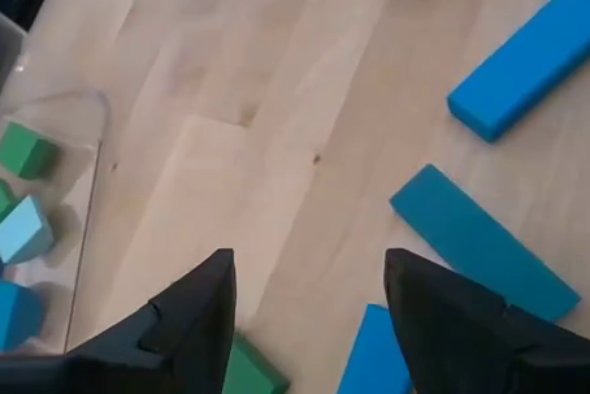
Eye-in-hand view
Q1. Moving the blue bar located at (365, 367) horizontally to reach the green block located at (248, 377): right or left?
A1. Left

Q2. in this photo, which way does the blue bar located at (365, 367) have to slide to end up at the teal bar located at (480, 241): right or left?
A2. Right

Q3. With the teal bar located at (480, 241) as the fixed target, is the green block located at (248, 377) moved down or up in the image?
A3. Up

